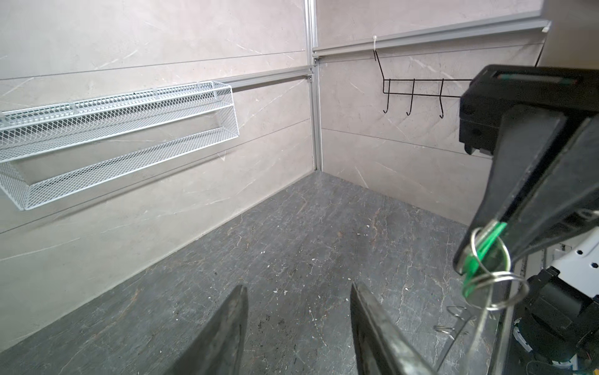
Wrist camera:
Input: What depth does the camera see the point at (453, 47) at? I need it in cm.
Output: Approximately 54.5 cm.
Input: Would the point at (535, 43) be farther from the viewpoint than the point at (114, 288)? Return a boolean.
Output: False
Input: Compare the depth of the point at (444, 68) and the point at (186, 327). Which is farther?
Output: I think the point at (444, 68).
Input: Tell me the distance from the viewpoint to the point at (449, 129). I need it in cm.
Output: Roughly 61.6 cm.
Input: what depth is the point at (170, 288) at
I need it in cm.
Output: 54.0 cm.
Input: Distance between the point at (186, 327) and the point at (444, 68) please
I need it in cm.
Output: They're about 87.5 cm apart.
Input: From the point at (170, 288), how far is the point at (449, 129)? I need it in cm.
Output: Roughly 87.4 cm in a straight line.
